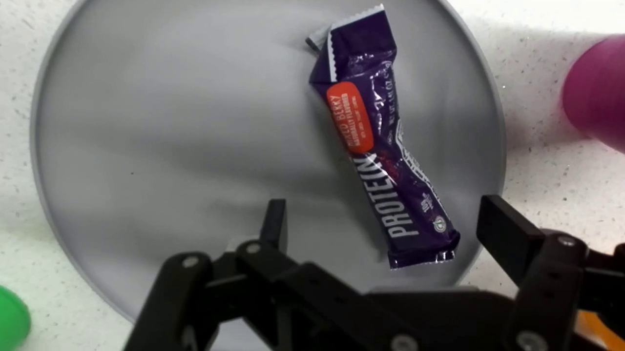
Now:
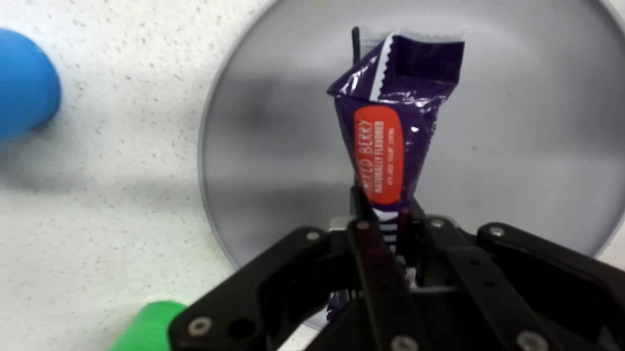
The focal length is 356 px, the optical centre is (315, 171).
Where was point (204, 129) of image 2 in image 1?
[43, 84]
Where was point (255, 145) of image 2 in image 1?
[107, 114]
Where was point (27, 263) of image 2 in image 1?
out of view
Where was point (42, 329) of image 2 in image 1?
out of view
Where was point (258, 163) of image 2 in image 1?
[109, 135]
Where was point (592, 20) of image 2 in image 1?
[457, 48]
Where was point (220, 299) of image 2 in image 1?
on the gripper
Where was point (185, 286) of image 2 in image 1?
[12, 268]
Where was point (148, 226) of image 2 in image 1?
out of view
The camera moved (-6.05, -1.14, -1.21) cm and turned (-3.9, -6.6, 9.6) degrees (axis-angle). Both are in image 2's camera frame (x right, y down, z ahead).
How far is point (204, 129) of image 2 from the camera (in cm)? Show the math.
In image 1: (43, 84)
Lens distortion: small
With the camera's turn undone = (43, 84) rotated by (3.9, 6.6, -9.6) degrees = (88, 107)
Shift in x = 88 - 204 = -116 px
Pixels from centre = 88 - 315 = -227 px
Depth = (focal length · move right - pixels from centre · move ahead) / shift = (356 · (-6.05) - (-227) · (-1.21)) / (-116) = (-2153.8 - 274.67) / (-116) = -2428.47 / (-116) = 20.9 cm
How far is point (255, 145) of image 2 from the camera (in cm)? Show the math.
In image 1: (107, 114)
Lens distortion: small
With the camera's turn undone = (107, 114) rotated by (3.9, 6.6, -9.6) degrees = (149, 124)
Shift in x = 149 - 255 = -106 px
Pixels from centre = 149 - 315 = -166 px
Depth = (focal length · move right - pixels from centre · move ahead) / shift = (356 · (-6.05) - (-166) · (-1.21)) / (-106) = (-2153.8 - 200.86) / (-106) = -2354.66 / (-106) = 22.2 cm
